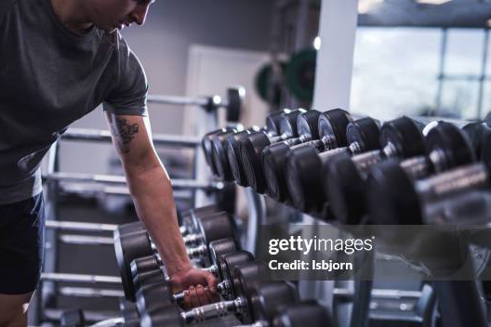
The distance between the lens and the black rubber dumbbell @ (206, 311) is 2.13 meters.
